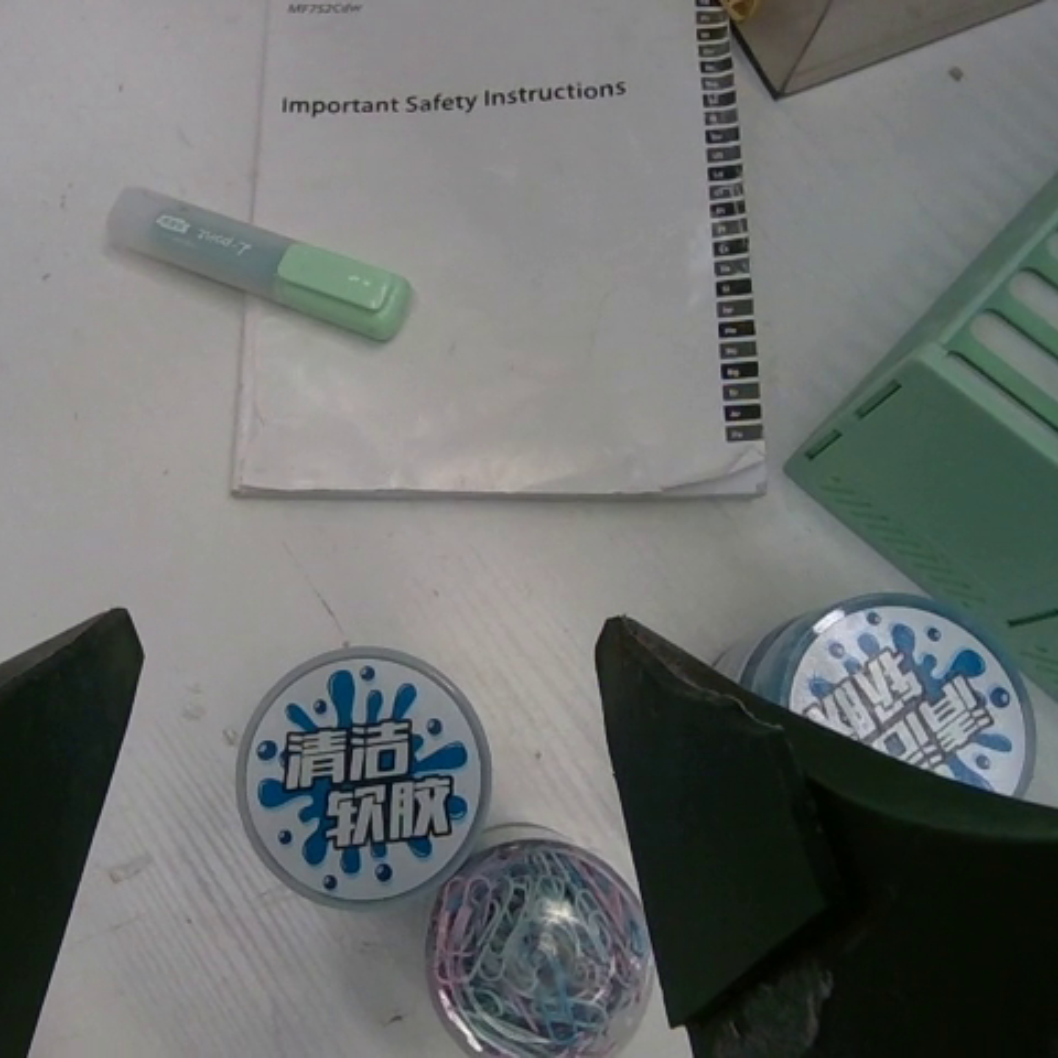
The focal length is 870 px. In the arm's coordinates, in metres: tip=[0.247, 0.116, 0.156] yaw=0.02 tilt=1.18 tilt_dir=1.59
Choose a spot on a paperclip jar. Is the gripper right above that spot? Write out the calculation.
Paperclip jar: pixel (538, 955)
Going straight down, the gripper lands at: (380, 690)
Error right in the picture ≈ 0.041 m
Error up in the picture ≈ -0.065 m
Picture right, in the arm's axes = (cos(yaw), sin(yaw)) = (cos(0.02), sin(0.02)) = (1.000, 0.020)
Picture up, in the arm's axes = (-sin(yaw), cos(yaw)) = (-0.020, 1.000)
Move = error right × picture right + error up × picture up = 0.041 × (1.000, 0.020) + (-0.065) × (-0.020, 1.000) = (0.042, -0.064) m
Goal = tip + move = (0.247, 0.116) + (0.042, -0.064) = (0.289, 0.052) m
Distance to move = √(0.042² + (-0.064)²) = 0.077 m
Lined up (within 0.02 m)? 0.077 ≥ 0.02, so no
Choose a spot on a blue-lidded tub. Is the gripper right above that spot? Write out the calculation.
Blue-lidded tub: pixel (362, 772)
Going straight down, the gripper lands at: (380, 690)
Error right in the picture ≈ -0.004 m
Error up in the picture ≈ -0.020 m
Picture right, in the arm's axes = (cos(yaw), sin(yaw)) = (cos(0.02), sin(0.02)) = (1.000, 0.020)
Picture up, in the arm's axes = (-sin(yaw), cos(yaw)) = (-0.020, 1.000)
Move = error right × picture right + error up × picture up = -0.004 × (1.000, 0.020) + (-0.020) × (-0.020, 1.000) = (-0.004, -0.020) m
Goal = tip + move = (0.247, 0.116) + (-0.004, -0.020) = (0.243, 0.096) m
Distance to move = √((-0.004)² + (-0.020)²) = 0.02040 m
Lined up (within 0.02 m)? 0.02040 ≥ 0.02, so no
